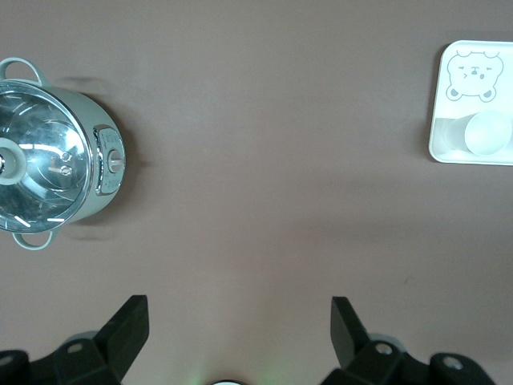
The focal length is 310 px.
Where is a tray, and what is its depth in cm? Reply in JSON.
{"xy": [444, 129], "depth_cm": 59.4}
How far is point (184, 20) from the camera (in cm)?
57.2
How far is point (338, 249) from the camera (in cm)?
64.4
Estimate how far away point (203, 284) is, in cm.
66.4
